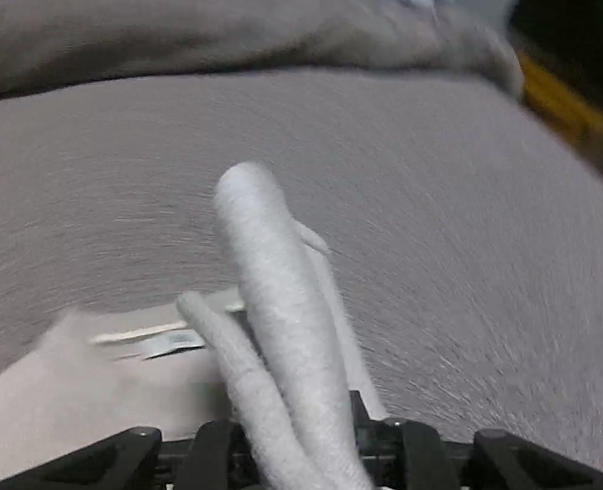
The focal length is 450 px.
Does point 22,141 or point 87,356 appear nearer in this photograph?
point 87,356

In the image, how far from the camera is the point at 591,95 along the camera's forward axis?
1.342 meters

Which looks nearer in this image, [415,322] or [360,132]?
[415,322]

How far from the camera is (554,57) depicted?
1.426 metres

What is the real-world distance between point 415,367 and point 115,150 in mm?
365

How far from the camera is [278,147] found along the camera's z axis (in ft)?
1.663

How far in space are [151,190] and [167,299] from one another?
131 mm

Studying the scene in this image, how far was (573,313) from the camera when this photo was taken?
419 mm

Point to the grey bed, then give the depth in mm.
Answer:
(486, 252), 458 mm

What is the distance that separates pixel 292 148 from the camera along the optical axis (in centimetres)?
51.0

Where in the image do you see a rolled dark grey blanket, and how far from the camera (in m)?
[124,41], 0.532 m

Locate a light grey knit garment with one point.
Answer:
(280, 281)

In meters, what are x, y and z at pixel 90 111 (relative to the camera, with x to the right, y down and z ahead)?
(-0.256, -0.168, 0.494)

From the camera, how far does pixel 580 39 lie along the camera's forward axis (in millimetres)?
1307

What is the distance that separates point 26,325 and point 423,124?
57.5 cm

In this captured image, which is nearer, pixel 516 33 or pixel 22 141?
pixel 22 141

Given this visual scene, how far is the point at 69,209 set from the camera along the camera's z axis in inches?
14.46

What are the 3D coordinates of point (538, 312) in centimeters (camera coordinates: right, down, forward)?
(23.8, 6.3, 40.6)

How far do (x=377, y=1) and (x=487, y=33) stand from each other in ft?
0.850

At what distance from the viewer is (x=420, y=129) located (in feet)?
2.052
